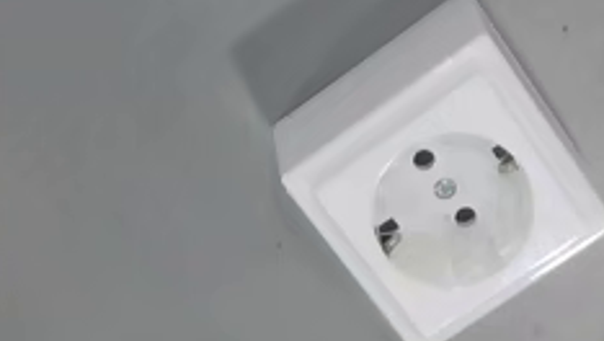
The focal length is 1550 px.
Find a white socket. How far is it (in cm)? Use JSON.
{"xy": [432, 166], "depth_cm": 39.7}
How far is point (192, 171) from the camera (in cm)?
43.1
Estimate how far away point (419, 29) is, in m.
0.406
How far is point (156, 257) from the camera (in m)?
0.442
